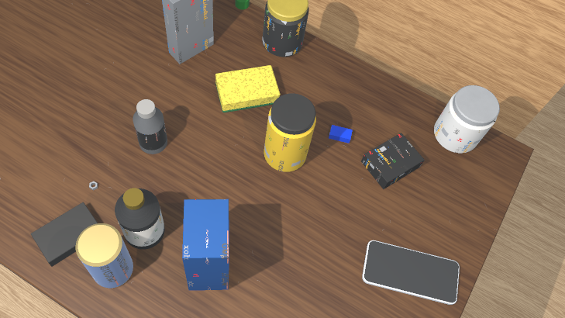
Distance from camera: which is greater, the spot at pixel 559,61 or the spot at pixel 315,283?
spot at pixel 559,61

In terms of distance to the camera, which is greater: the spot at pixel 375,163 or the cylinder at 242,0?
cylinder at 242,0

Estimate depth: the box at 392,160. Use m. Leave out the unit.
1.024

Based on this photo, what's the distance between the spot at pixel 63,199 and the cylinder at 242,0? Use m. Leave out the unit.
0.546

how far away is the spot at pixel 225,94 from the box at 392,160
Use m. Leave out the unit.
0.332

